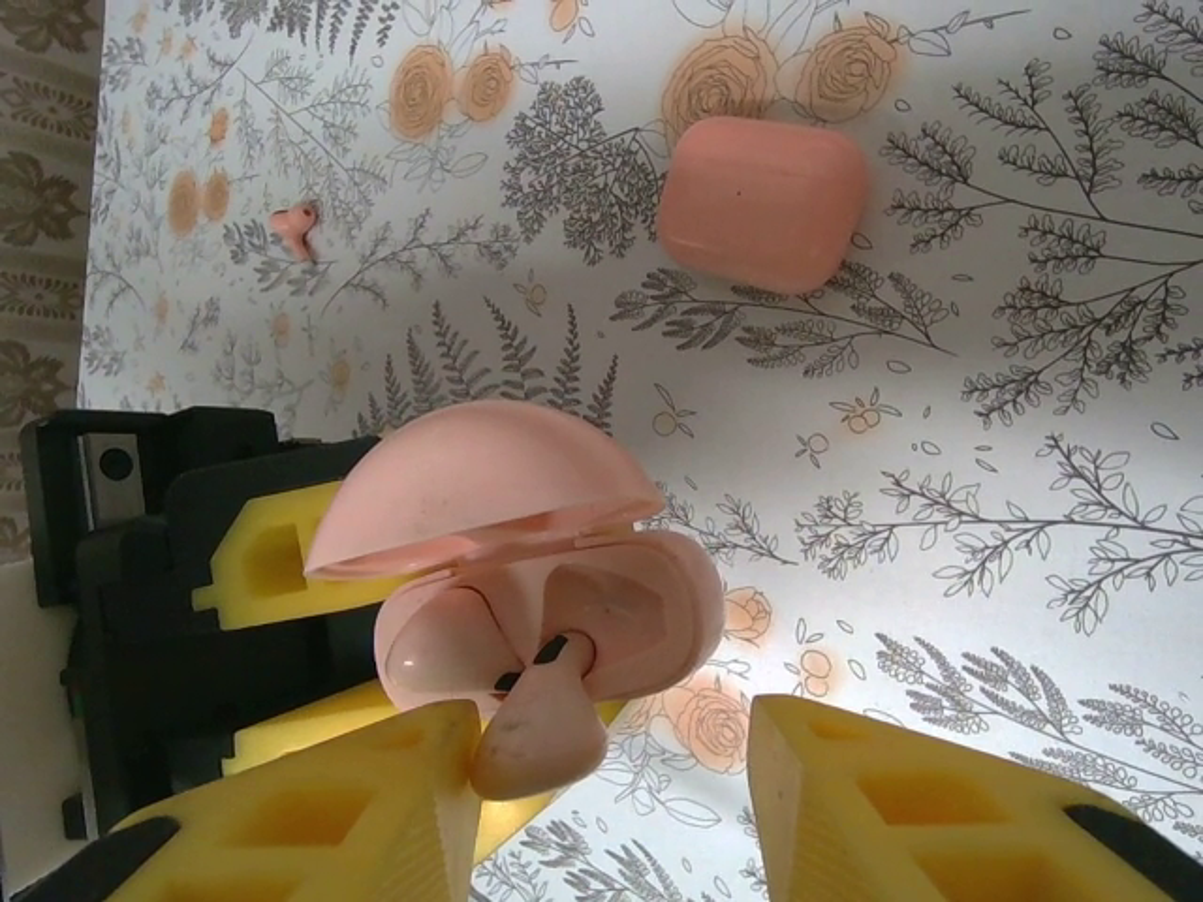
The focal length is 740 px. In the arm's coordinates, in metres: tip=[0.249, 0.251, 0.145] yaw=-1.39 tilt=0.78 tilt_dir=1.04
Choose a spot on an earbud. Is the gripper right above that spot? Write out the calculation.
Earbud: at (546, 737)
Going straight down, the gripper lands at: (616, 730)
Offset right in the image: about -0.003 m
Offset up in the image: about 0.002 m
Image right, in the arm's axes = (cos(yaw), sin(yaw)) = (cos(-1.39), sin(-1.39)) = (0.180, -0.984)
Image up, in the arm's axes = (-sin(yaw), cos(yaw)) = (0.984, 0.180)
Move = offset right * image right + offset up * image up = -0.003 * (0.180, -0.984) + 0.002 * (0.984, 0.180) = (0.001, 0.003) m
Goal = tip + move = (0.249, 0.251) + (0.001, 0.003) = (0.250, 0.254) m
Length of the move = sqrt(0.001^2 + 0.003^2) = 0.003 m
Lined up (within 0.02 m)? 0.003 < 0.02, so yes
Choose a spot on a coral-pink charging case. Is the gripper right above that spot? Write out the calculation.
Coral-pink charging case: at (508, 506)
Going straight down, the gripper lands at: (616, 730)
Offset right in the image: about -0.001 m
Offset up in the image: about 0.029 m
Image right, in the arm's axes = (cos(yaw), sin(yaw)) = (cos(-1.39), sin(-1.39)) = (0.180, -0.984)
Image up, in the arm's axes = (-sin(yaw), cos(yaw)) = (0.984, 0.180)
Move = offset right * image right + offset up * image up = -0.001 * (0.180, -0.984) + 0.029 * (0.984, 0.180) = (0.028, 0.006) m
Goal = tip + move = (0.249, 0.251) + (0.028, 0.006) = (0.277, 0.257) m
Length of the move = sqrt(0.028^2 + 0.006^2) = 0.029 m
Lined up (within 0.02 m)? 0.029 >= 0.02, so no
